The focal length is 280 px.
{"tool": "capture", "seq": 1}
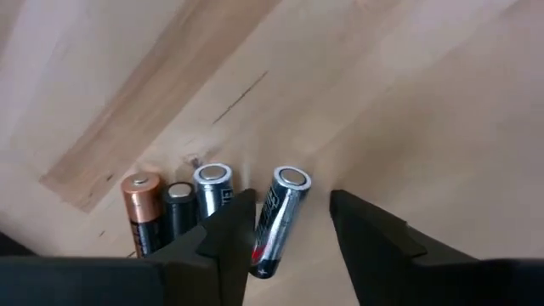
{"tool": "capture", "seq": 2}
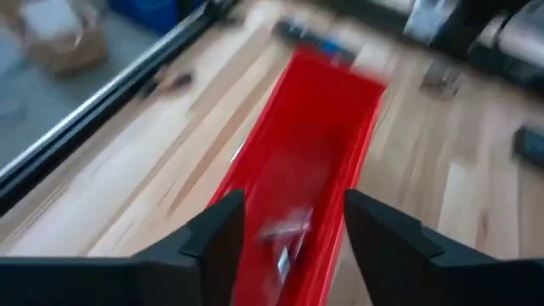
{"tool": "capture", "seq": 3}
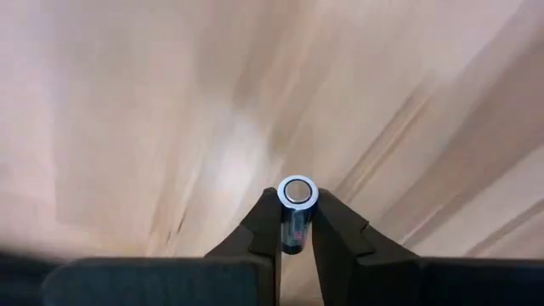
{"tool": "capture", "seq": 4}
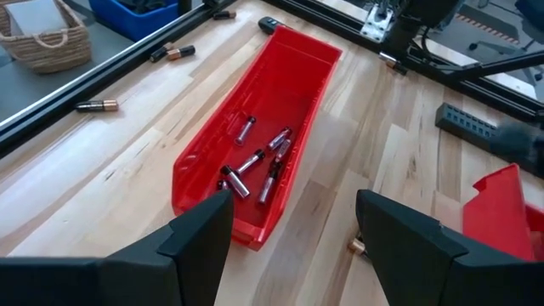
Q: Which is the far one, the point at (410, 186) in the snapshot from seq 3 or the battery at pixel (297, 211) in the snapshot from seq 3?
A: The point at (410, 186) in the snapshot from seq 3.
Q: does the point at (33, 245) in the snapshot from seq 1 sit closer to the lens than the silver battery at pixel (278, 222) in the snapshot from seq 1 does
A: No.
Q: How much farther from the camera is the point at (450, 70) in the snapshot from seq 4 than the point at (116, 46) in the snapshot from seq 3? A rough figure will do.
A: 49 centimetres.
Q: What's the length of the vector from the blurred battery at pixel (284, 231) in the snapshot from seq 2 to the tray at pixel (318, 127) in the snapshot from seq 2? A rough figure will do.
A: 14 centimetres.
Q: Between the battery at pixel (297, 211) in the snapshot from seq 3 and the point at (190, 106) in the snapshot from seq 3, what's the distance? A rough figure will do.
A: 6 centimetres.
